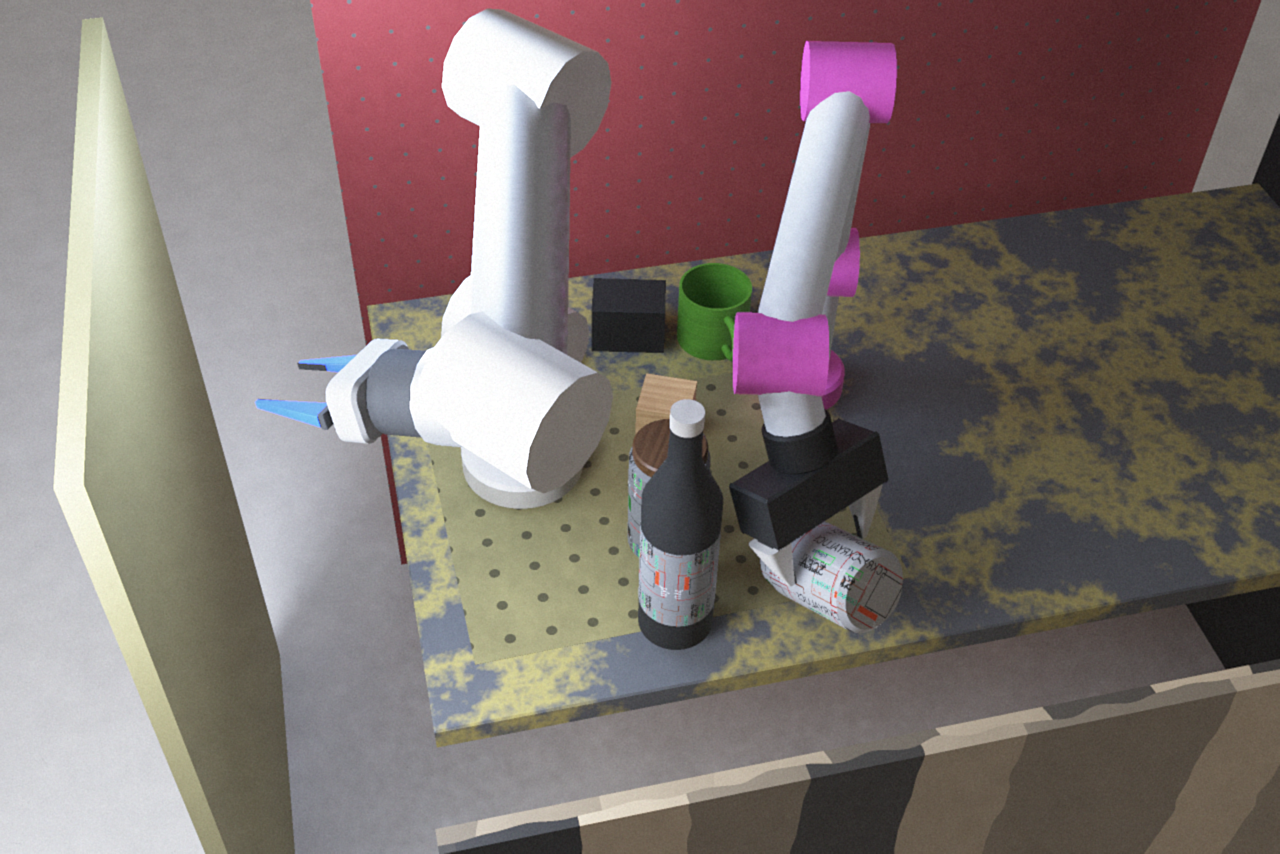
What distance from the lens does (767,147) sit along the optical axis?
194.8 centimetres

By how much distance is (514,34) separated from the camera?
1250 mm

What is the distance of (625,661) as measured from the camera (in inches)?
56.27

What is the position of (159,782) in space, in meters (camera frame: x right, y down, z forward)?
(-0.701, 0.519, 2.102)

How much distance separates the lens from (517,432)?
3.439ft

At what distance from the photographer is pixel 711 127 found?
74.93 inches

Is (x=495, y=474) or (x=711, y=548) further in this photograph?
(x=495, y=474)

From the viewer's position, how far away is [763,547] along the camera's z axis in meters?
1.361

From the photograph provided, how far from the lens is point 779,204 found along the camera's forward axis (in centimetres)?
202.5

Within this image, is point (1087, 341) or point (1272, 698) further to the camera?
point (1087, 341)

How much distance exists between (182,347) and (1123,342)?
1130 mm

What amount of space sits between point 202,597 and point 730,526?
0.565 meters

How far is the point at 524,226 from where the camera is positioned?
115.0 centimetres

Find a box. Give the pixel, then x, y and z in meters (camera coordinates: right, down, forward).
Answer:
[628,315], at (-0.014, -0.131, 1.697)

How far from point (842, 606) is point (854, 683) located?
36.61 inches

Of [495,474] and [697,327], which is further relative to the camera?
[697,327]

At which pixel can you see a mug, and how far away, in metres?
(710, 324), 1.692 metres

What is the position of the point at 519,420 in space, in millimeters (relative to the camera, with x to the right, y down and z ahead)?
(-88, -5, 1047)

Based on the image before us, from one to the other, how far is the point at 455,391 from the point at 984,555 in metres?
0.700
